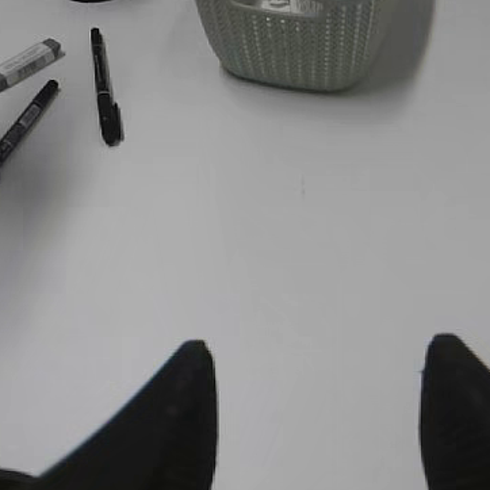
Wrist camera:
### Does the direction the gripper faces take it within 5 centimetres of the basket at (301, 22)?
yes

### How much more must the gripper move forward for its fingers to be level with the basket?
Approx. 38.3 centimetres.

